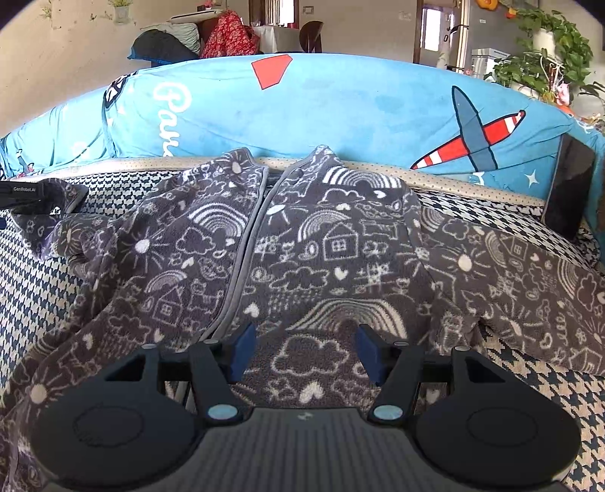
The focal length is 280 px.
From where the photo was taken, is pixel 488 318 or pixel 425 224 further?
pixel 425 224

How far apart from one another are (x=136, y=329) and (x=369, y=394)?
18.6 centimetres

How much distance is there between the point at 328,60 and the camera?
1.063 ft

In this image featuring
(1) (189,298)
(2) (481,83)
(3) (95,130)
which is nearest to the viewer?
(1) (189,298)

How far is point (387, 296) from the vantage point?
7.97 inches

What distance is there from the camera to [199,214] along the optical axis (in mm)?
269

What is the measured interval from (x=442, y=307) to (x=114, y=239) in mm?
290

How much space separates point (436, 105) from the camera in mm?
315

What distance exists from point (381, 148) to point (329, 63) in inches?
5.76

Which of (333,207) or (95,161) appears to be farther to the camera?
(95,161)

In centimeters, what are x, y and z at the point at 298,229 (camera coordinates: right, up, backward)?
(-0.6, 3.1, -25.7)

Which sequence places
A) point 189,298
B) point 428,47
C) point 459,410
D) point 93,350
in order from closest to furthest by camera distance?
point 459,410
point 93,350
point 189,298
point 428,47

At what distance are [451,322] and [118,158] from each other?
1.889ft

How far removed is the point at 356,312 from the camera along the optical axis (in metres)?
0.19

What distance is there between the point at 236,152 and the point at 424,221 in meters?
0.25

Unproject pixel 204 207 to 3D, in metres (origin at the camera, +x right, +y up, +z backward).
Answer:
(-0.102, 0.057, -0.273)

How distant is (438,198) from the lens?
13.20 inches

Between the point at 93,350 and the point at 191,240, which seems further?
the point at 191,240

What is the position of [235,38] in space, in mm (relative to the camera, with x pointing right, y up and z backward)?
(-439, 1420, -1322)

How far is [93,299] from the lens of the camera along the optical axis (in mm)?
199

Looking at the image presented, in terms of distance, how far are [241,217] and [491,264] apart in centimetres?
25.3

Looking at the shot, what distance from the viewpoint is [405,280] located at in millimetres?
215

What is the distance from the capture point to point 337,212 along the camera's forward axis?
261 mm
